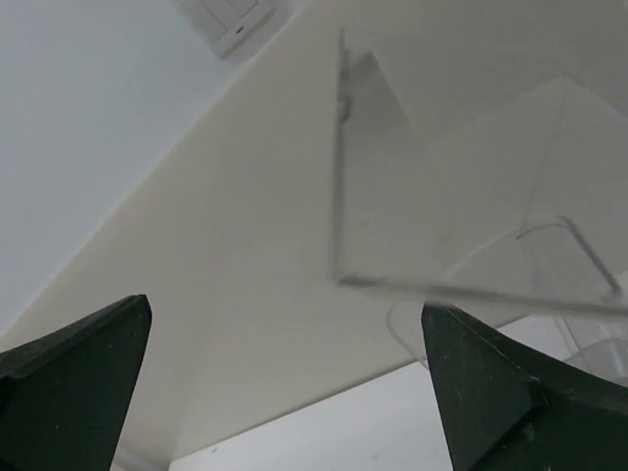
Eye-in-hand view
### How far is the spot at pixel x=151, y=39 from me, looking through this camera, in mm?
572 millimeters.

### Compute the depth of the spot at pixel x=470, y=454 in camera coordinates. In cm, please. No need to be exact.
11 centimeters.

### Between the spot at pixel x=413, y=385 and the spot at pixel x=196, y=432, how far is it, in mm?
501 millimeters.

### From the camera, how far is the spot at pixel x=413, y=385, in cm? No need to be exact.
78 centimeters.

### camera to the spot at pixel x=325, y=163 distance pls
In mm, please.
605 millimeters.

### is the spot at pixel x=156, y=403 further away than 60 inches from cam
No.

